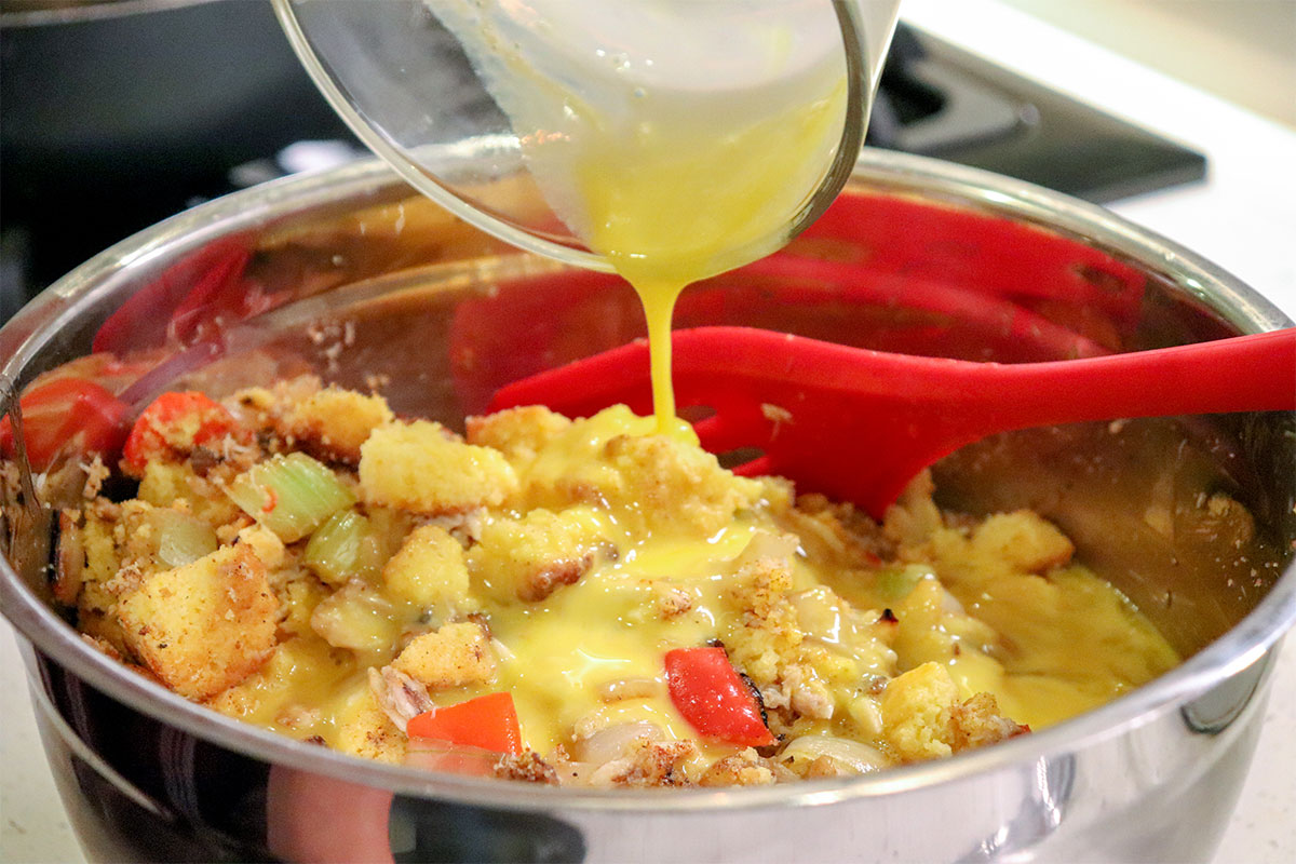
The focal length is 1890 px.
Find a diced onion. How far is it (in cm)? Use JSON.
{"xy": [836, 753], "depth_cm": 30.6}
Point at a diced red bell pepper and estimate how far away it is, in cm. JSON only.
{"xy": [176, 427], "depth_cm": 35.2}
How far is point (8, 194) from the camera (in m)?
0.447
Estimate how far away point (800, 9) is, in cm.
28.5
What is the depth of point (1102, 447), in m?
0.369
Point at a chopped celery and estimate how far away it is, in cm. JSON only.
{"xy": [291, 495], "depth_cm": 34.4}
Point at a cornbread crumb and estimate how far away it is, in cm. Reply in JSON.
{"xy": [202, 622], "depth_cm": 31.0}
